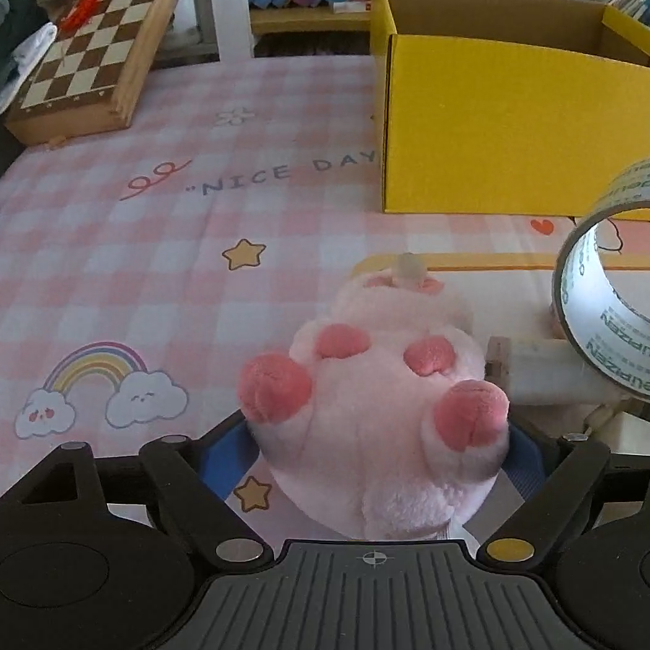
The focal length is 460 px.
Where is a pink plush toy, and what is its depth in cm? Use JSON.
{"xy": [376, 403], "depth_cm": 12.3}
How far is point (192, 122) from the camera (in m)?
0.375
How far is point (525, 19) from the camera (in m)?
0.366
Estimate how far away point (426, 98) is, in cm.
23.0
